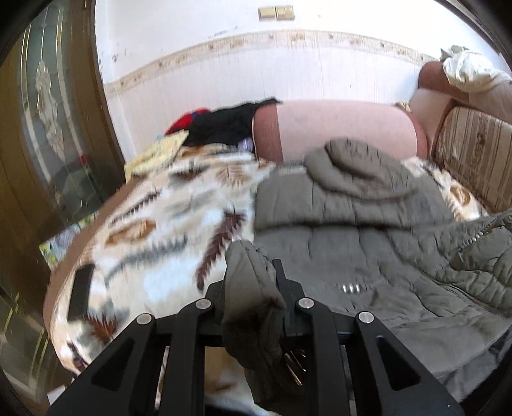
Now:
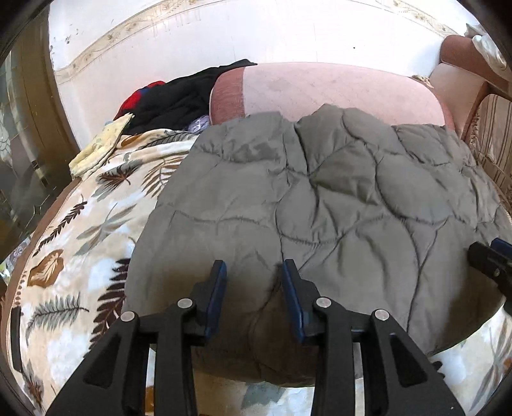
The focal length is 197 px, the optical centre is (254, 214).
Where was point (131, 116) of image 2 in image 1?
[188, 133]
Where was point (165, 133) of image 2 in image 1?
[222, 147]
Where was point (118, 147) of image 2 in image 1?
[179, 155]
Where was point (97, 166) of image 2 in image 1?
[161, 167]
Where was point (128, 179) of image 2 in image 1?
[199, 176]
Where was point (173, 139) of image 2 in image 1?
[230, 152]
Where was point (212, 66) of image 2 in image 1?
[249, 101]
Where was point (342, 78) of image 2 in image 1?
[342, 113]
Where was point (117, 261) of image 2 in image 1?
[223, 210]
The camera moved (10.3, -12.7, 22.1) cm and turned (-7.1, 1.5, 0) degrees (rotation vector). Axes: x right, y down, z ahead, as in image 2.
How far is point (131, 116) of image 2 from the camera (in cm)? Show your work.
In image 1: (188, 133)
Lens distortion: too large to triangulate
Depth by eye ~ 52.4 cm
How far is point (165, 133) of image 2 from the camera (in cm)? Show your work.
In image 1: (222, 147)
Lens distortion: too large to triangulate
Depth by eye ~ 47.1 cm
